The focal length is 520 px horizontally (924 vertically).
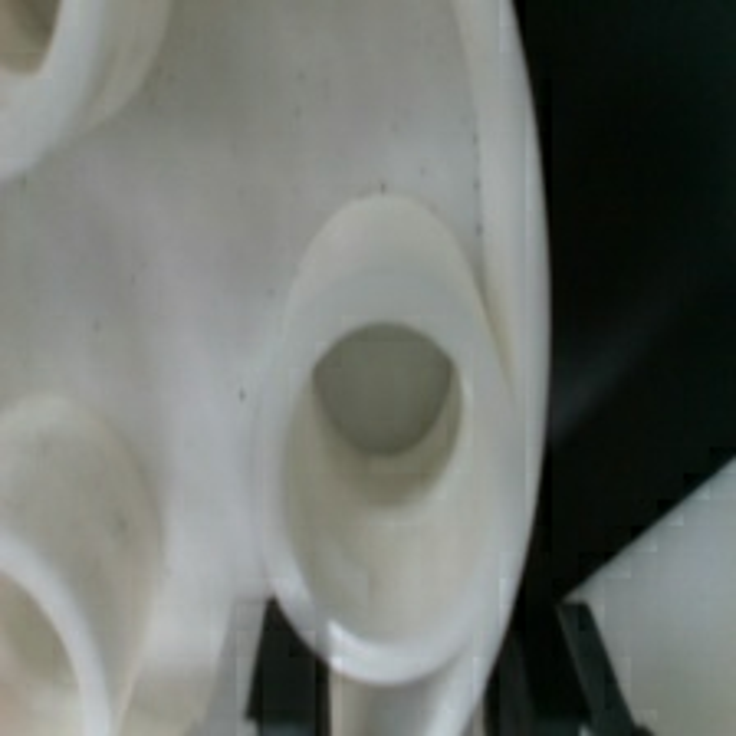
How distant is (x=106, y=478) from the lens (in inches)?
3.79

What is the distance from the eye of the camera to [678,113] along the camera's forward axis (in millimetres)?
82

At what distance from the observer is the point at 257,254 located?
9.0cm

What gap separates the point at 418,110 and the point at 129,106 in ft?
0.155

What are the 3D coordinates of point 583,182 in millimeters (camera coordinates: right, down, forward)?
(34, -17, 85)

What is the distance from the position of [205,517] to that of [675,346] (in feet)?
0.290

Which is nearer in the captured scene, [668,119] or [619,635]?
[668,119]

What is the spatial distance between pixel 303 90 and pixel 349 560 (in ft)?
0.150

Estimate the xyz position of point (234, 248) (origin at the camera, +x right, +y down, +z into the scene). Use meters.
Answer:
(-0.024, -0.011, 0.090)

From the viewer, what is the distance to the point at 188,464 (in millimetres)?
100

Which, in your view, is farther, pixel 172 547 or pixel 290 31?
pixel 172 547

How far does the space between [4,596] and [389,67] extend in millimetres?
88

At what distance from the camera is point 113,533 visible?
9.5 centimetres

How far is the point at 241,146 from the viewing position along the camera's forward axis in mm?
86

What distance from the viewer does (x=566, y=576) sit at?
0.334 ft

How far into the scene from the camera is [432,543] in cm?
9.2

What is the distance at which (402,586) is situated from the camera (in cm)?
9.1

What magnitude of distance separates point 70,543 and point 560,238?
0.288ft

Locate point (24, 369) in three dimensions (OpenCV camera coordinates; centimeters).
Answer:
(-6.5, 0.1, 9.6)

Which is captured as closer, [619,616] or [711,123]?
[711,123]
